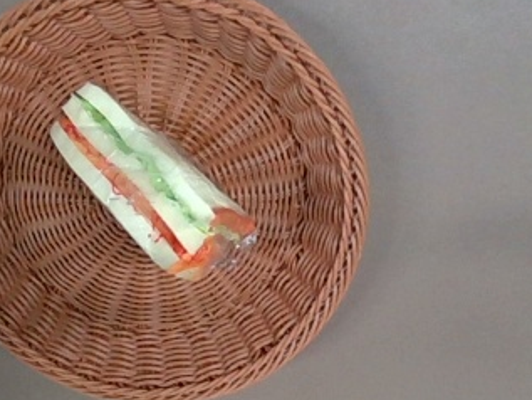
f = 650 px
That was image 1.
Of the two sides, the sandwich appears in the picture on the left.
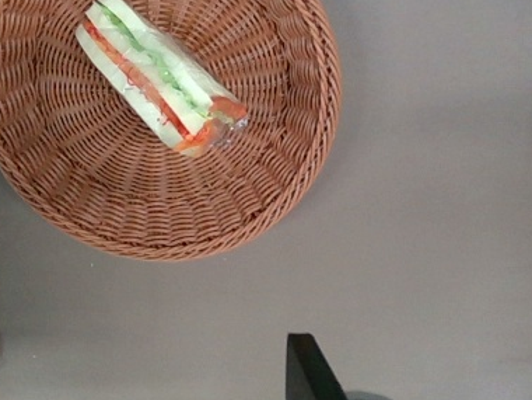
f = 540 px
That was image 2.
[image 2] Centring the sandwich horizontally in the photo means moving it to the right.
